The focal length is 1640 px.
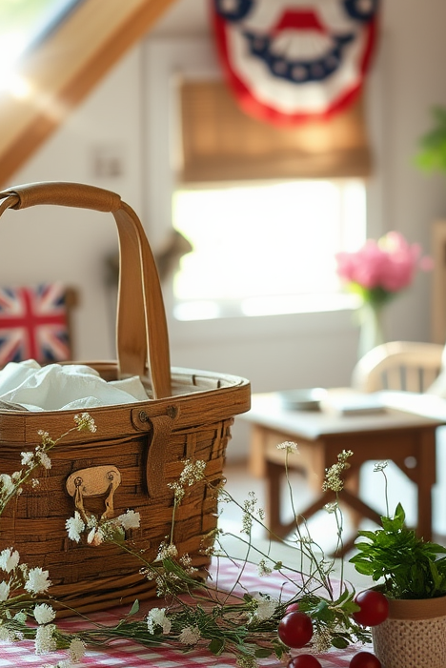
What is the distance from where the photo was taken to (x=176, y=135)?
6.40 m

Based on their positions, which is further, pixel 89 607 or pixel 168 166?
pixel 168 166

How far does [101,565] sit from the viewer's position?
192 cm

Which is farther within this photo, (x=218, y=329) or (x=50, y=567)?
(x=218, y=329)

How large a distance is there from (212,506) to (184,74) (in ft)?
14.9

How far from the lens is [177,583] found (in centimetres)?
193

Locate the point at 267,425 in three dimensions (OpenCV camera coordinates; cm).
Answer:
(13, 26, 466)

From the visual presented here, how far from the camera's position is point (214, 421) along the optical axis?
2.01 metres

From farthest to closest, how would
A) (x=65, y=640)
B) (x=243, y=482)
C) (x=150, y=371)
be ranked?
(x=243, y=482)
(x=150, y=371)
(x=65, y=640)

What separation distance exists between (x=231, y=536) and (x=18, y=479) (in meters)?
0.64

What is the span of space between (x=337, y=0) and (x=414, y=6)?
0.41 metres

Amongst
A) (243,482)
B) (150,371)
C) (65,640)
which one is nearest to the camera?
(65,640)

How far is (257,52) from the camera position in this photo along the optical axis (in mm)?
6420

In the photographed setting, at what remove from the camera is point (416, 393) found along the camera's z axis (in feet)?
19.3

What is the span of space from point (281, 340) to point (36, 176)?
122 cm

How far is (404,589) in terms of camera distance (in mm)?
1715

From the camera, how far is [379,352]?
17.9 ft

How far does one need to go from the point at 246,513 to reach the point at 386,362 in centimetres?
358

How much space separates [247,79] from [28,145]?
107 centimetres

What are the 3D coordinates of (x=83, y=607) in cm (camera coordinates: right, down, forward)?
(-16, 31, 190)

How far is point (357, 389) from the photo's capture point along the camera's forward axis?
531 cm

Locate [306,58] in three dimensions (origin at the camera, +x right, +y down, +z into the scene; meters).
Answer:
(0.33, -1.09, 6.49)

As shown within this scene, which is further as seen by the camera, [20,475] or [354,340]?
[354,340]
